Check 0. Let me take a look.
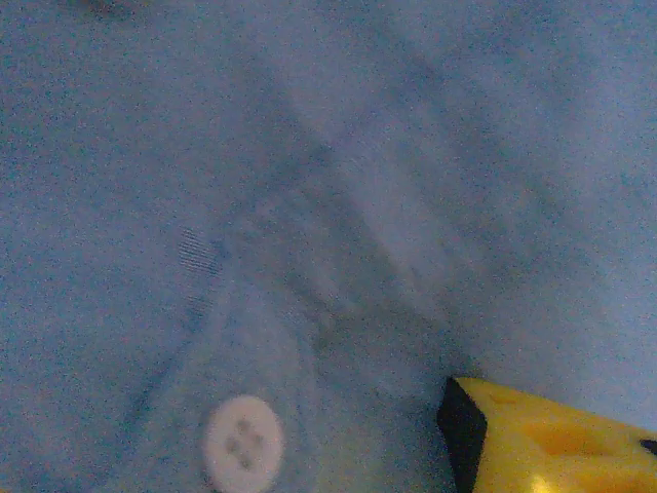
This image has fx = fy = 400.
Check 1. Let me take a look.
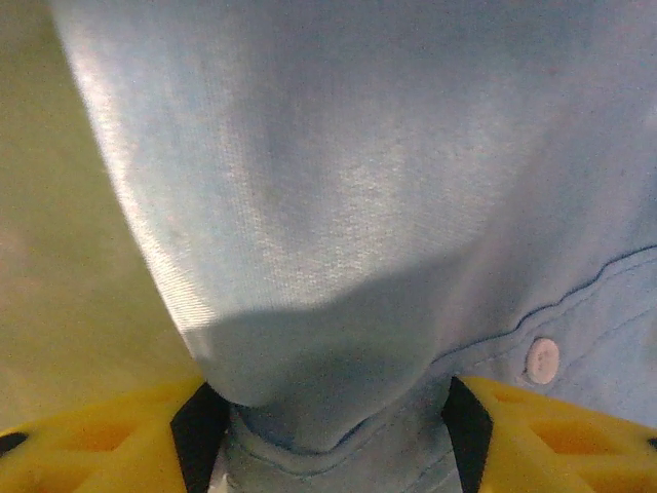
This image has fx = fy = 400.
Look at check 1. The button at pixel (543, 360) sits 11.4 cm from the camera.
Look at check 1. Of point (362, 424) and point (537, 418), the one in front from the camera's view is point (537, 418).
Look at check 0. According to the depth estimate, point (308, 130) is 7.7 cm from the camera.
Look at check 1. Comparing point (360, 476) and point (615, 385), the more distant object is point (615, 385).
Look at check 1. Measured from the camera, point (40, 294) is 6.9 cm away.
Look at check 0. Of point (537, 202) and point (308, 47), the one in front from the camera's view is point (308, 47).
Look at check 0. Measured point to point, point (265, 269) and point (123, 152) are 3.6 cm apart.
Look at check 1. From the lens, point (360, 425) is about 9.2 cm away.
